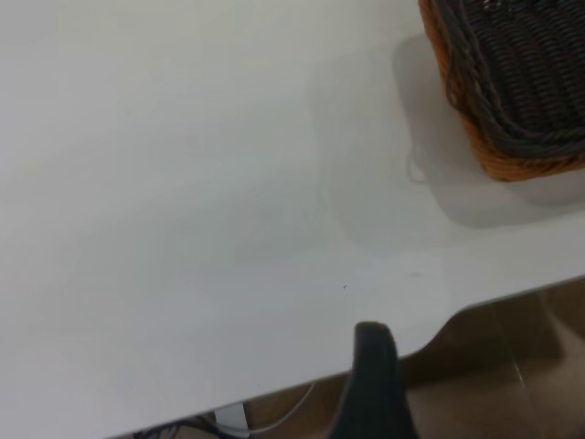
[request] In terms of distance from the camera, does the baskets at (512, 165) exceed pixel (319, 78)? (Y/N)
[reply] N
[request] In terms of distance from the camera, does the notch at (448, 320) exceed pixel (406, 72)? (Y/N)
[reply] N
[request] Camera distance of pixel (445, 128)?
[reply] 51.7 cm
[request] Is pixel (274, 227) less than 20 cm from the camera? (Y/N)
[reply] N
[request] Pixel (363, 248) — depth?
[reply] 48.2 cm
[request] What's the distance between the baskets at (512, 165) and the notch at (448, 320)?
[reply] 13.7 cm
